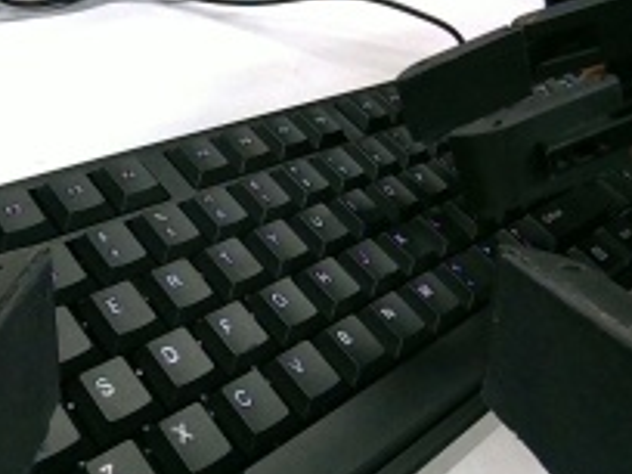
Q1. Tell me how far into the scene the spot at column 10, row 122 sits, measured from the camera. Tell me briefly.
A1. Maybe 231 millimetres.

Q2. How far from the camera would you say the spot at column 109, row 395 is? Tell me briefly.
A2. 150 millimetres.

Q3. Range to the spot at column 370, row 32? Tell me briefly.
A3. Depth: 384 millimetres.

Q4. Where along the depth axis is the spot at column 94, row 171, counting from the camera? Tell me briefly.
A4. The spot at column 94, row 171 sits about 198 millimetres away.

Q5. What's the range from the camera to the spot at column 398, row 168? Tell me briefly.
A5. Estimated at 261 millimetres.

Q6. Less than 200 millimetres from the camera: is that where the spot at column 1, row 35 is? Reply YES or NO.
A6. NO

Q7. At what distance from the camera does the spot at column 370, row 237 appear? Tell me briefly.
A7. 230 millimetres.

